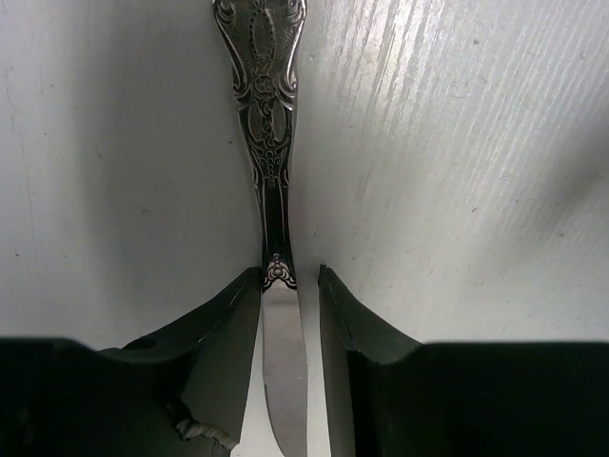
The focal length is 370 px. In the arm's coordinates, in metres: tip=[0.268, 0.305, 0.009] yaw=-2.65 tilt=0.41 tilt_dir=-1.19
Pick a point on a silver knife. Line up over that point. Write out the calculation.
Silver knife: pixel (261, 30)
Going straight down, the gripper lands at: (289, 275)
Offset right in the image ≈ -0.007 m
Offset up in the image ≈ 0.087 m
Image right, in the arm's axes = (cos(yaw), sin(yaw)) = (cos(-2.65), sin(-2.65)) = (-0.882, -0.472)
Image up, in the arm's axes = (-sin(yaw), cos(yaw)) = (0.472, -0.882)
Move = offset right × image right + offset up × image up = -0.007 × (-0.882, -0.472) + 0.087 × (0.472, -0.882) = (0.047, -0.073) m
New position = tip + move = (0.268, 0.305) + (0.047, -0.073) = (0.315, 0.232) m
Length of the move = √(0.047² + (-0.073)²) = 0.087 m
Lined up to begin with (within 0.02 m)? 0.087 ≥ 0.02, so no
